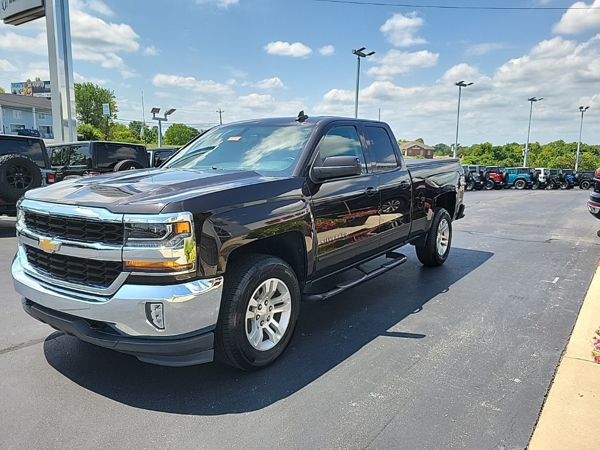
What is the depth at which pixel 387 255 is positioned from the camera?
5.50 meters

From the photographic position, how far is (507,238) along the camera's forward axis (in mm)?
9070

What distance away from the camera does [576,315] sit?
15.0 ft

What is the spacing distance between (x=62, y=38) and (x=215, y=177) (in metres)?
17.5

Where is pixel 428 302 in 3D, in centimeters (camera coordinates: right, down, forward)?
(145, 87, 497)

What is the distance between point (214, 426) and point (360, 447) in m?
0.87

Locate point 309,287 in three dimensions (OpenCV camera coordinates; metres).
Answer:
(0.08, 0.55, 3.90)

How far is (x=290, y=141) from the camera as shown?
4133 millimetres

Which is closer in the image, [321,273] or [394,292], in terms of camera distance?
[321,273]

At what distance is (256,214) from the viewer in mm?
3166

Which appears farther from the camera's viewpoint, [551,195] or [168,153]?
[551,195]

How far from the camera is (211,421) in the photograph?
8.86 ft

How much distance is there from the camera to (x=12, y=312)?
4484 millimetres

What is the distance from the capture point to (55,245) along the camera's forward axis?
9.70 ft

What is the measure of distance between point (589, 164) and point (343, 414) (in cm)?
8617

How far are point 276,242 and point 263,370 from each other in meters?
0.99

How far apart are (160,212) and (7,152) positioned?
8.68m

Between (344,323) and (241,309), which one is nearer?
(241,309)

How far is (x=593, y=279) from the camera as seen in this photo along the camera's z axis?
593 cm

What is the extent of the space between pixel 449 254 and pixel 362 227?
142 inches

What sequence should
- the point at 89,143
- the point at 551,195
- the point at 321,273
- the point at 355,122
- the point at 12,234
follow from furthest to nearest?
the point at 551,195
the point at 89,143
the point at 12,234
the point at 355,122
the point at 321,273

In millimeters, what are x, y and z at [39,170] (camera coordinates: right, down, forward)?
(-5259, -1106, 8867)

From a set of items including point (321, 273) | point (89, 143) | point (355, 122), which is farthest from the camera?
point (89, 143)
